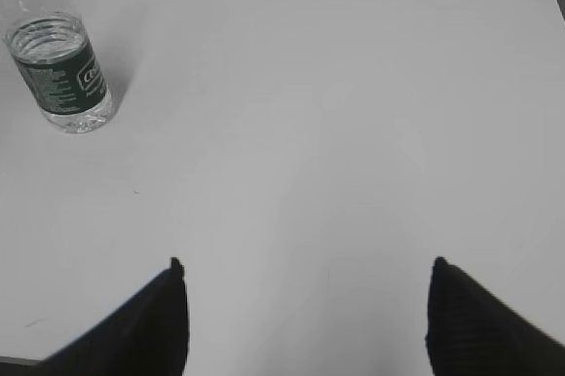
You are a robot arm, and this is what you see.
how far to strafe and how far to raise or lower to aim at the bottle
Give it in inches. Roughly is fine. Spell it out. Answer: Left by seven inches, up by one inch.
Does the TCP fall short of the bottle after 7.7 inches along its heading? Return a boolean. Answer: True
